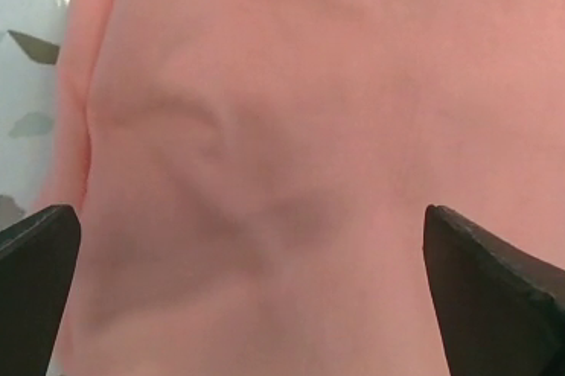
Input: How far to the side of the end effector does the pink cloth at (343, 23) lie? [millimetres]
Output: 30 to the right
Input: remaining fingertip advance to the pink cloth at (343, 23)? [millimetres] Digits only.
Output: 80
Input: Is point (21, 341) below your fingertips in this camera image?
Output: yes
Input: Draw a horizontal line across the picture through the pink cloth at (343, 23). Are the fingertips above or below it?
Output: below
